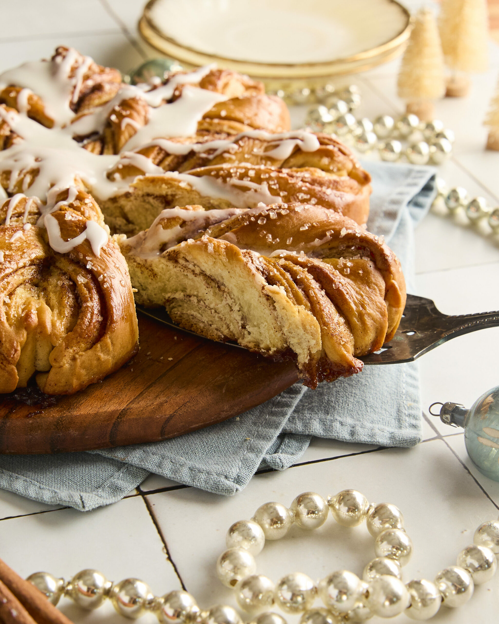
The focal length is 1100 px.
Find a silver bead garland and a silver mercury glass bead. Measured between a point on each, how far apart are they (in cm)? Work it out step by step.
Silver bead garland: at (382, 131), depth ≈ 66.4 cm
Silver mercury glass bead: at (387, 596), depth ≈ 37.6 cm
Gap in the image plane ≈ 20.8 cm
Depth gap = 66.4 - 37.6 = 28.8 cm
Straight-line distance = sqrt(gap in the image plane^2 + depth gap^2) = sqrt(20.8^2 + 28.8^2) = 35.5 cm
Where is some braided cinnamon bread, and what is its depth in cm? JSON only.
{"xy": [273, 283], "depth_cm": 44.4}
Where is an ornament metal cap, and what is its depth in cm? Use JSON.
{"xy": [451, 414], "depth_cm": 44.2}
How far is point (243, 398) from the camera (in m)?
0.44
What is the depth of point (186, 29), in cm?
71.8
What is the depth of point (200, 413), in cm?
43.7
